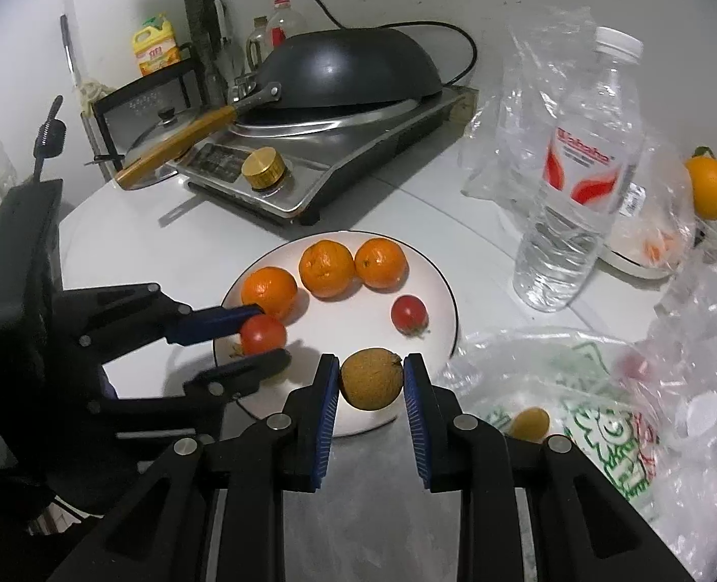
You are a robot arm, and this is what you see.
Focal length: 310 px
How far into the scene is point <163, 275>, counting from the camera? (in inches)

Along the camera's viewing axis, point <163, 275> is 12.2 inches out.

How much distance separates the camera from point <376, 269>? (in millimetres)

Point <376, 269> lies at roughly 237 millimetres from the camera.

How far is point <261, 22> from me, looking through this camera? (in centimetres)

From where the picture was taken, point <261, 22> is about 52.3 centimetres away.

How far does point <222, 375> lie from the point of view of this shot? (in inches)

Point <222, 375> has a depth from the camera of 5.4 inches.

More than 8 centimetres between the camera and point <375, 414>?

yes

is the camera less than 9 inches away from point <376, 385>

yes

